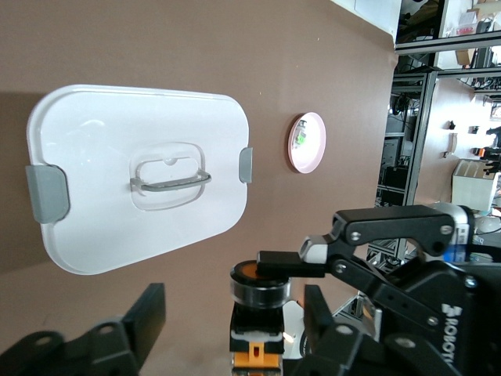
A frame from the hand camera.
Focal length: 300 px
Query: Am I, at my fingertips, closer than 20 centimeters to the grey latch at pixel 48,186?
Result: no
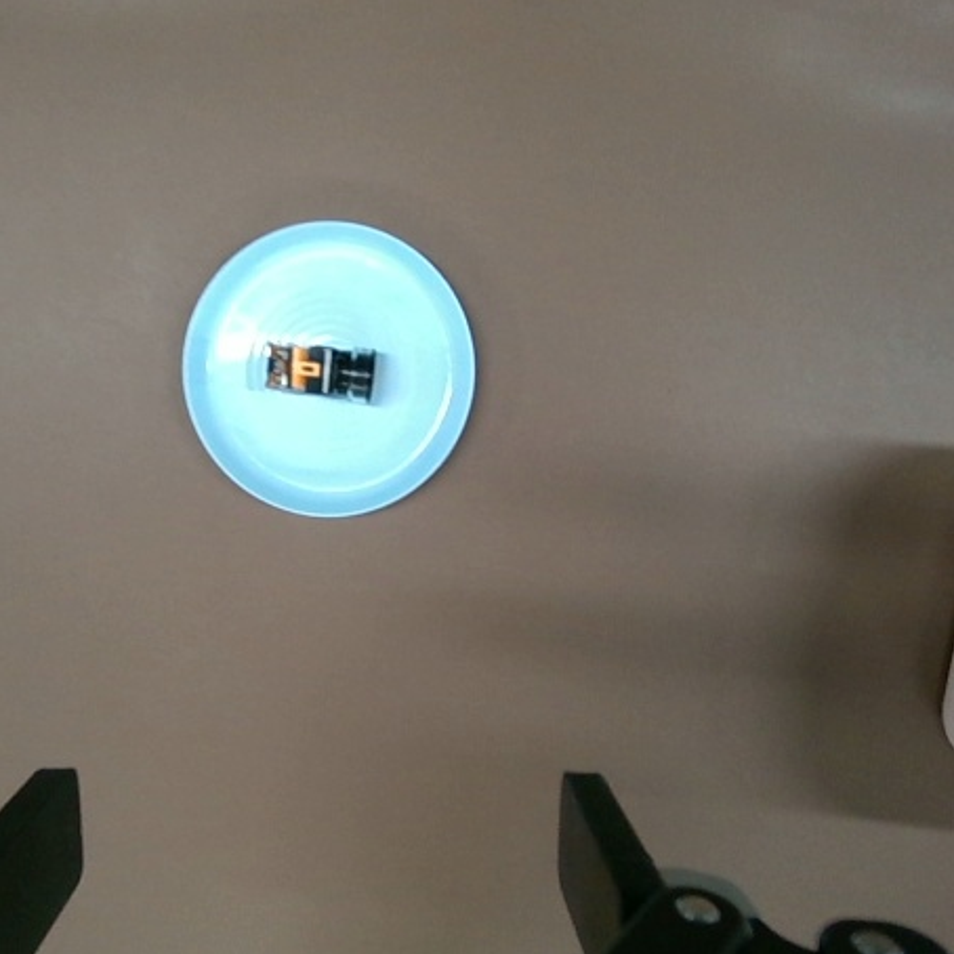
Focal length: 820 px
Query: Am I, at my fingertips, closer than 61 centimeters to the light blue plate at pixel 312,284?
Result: yes
